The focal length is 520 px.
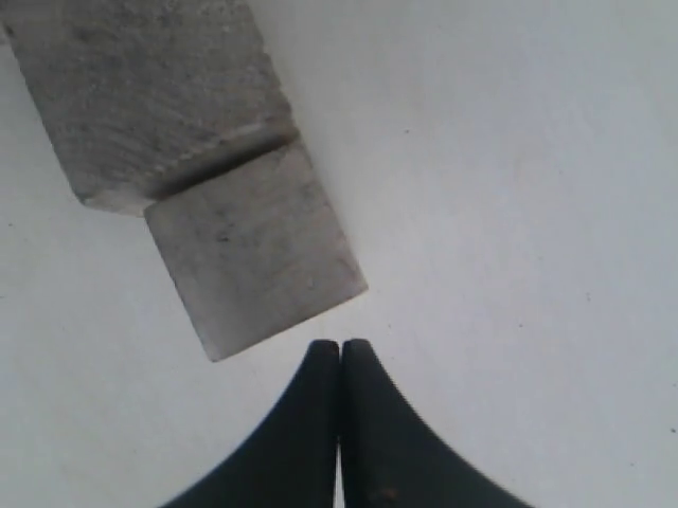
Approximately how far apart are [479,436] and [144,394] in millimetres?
98

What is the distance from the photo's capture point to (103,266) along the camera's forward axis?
0.155 metres

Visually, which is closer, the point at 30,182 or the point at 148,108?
the point at 148,108

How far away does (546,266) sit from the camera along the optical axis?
0.495 feet

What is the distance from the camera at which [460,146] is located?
152 millimetres

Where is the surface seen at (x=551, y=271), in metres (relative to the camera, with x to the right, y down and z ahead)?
(0.061, 0.010, 0.151)

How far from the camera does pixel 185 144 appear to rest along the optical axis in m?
0.105

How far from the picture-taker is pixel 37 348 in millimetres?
155

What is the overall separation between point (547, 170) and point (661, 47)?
0.048m

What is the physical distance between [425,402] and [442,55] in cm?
10.1

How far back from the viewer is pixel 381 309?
5.99 inches

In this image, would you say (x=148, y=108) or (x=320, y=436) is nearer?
(x=320, y=436)

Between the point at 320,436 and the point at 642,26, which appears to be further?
the point at 642,26

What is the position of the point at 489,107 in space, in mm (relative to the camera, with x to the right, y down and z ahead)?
(44, -37, 152)

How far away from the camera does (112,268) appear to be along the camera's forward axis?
155 mm

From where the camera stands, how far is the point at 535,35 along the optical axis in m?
0.152

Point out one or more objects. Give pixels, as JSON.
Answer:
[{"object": "smallest cube", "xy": [254, 250]}]

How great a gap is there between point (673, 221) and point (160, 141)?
139mm
